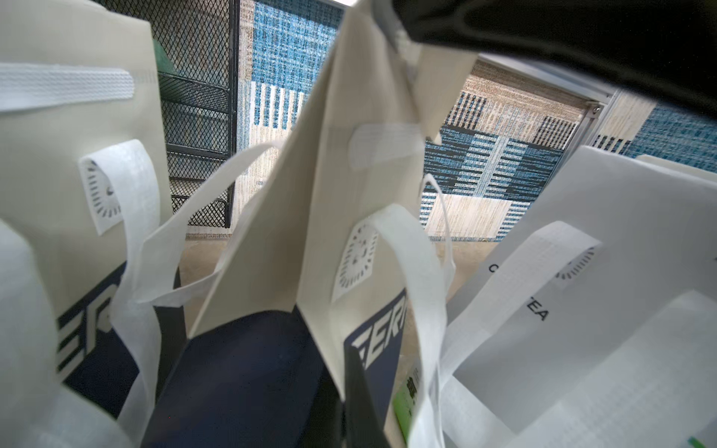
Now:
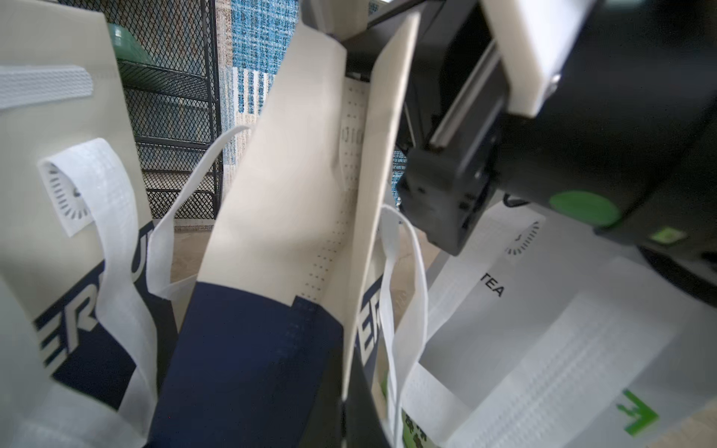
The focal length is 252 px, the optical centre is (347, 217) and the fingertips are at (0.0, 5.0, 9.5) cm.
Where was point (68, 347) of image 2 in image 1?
[86, 348]
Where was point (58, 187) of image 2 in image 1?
[94, 184]
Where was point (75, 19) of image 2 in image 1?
[124, 26]
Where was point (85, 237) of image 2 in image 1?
[113, 236]
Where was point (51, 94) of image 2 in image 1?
[97, 94]
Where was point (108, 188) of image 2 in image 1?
[139, 189]
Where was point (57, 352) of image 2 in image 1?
[74, 354]
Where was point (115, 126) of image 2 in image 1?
[150, 129]
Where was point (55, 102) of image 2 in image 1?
[100, 103]
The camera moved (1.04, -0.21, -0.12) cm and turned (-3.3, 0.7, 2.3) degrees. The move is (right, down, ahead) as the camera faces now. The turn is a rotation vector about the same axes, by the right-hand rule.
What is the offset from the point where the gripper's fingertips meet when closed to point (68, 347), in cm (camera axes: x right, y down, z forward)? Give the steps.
Same point in image 1: (86, 348)
Lens distortion: small
Without the rotation = (86, 348) rotated by (3.3, -0.7, -2.3) degrees = (92, 342)
Parallax in x = 92 − 68 = 24 px
Pixels from centre = 92 − 347 = -255 px
Depth = (focal length × move right − pixels from centre × move ahead) / parallax = (252 × 1.04 − (-255) × (-0.12)) / 24 = (262.08 − 30.6) / 24 = 231.48 / 24 = 9.6 cm
Right of the camera ≈ -10.7 cm
Down from the camera ≈ 4.7 cm
Offset = (right, down, depth) − fingertips = (-10.7, 4.7, 9.6) − (0.0, 5.0, 9.5) = (-10.7, -0.3, 0.1) cm
Between the fingers? no
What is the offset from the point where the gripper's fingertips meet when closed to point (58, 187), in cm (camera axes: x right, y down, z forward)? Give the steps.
Same point in image 1: (94, 184)
Lens distortion: small
Without the rotation = (94, 184) rotated by (3.3, -0.7, -2.3) degrees = (84, 179)
Parallax in x = 84 − 58 = 26 px
Pixels from centre = 84 − 347 = -263 px
Depth = (focal length × move right − pixels from centre × move ahead) / parallax = (252 × 1.04 − (-263) × (-0.12)) / 26 = (262.08 − 31.56) / 26 = 230.52 / 26 = 8.9 cm
Right of the camera = (x − centre x) × depth / focal length = (58 − 347) × 8.9 / 252 = -10.2 cm
Down from the camera = (y − centre y) × depth / focal length = (187 − 217) × 8.9 / 252 = -1.1 cm
Offset = (right, down, depth) − fingertips = (-10.2, -1.1, 8.9) − (0.0, 5.0, 9.5) = (-10.2, -6.1, -0.6) cm
Between the fingers? no
